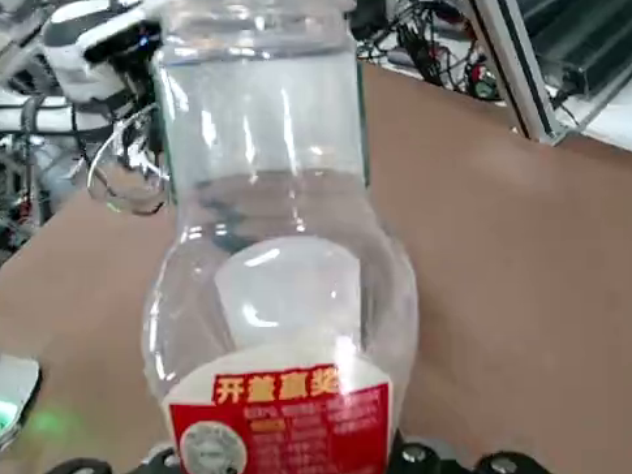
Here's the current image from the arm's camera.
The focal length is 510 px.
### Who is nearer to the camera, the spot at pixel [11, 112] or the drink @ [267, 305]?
The drink @ [267, 305].

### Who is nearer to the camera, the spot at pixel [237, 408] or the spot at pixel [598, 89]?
The spot at pixel [237, 408].

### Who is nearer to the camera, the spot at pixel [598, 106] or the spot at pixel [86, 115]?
The spot at pixel [86, 115].

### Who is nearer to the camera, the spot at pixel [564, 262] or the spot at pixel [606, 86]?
The spot at pixel [564, 262].

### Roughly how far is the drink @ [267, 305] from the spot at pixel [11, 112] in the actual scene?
65.2 centimetres.

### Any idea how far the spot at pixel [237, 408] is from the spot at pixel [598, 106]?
72.3 centimetres.

